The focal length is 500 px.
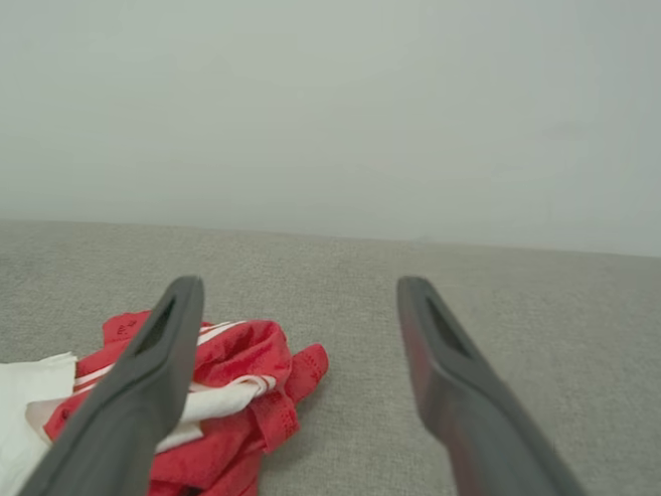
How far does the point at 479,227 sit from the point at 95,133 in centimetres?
51.1

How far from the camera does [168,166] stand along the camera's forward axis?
635mm

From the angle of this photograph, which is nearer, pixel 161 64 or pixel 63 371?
pixel 63 371

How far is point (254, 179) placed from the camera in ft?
2.08

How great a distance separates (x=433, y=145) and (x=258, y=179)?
8.66 inches

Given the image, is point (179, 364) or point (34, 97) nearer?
point (179, 364)

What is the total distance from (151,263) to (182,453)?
246mm

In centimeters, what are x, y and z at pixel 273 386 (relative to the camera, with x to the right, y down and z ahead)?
(-2.7, 6.6, 23.0)

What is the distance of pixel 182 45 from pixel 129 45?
2.61 inches

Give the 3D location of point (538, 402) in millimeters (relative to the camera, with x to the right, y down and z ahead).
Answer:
(121, 91, 291)

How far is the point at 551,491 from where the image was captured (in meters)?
0.06

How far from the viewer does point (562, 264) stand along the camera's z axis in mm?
444

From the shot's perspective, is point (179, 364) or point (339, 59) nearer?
point (179, 364)

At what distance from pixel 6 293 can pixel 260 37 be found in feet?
1.21

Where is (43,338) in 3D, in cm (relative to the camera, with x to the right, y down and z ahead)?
(-20.3, 6.4, 32.9)

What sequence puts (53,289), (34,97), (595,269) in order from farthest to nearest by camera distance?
(34,97)
(595,269)
(53,289)

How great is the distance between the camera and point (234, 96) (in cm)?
58.2

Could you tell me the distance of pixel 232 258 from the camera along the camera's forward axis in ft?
1.42

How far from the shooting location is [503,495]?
0.06 metres

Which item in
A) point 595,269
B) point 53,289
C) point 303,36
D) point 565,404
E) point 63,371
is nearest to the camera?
point 63,371

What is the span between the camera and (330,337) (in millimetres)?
336

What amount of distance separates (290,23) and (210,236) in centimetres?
25.2

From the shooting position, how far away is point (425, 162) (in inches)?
23.68
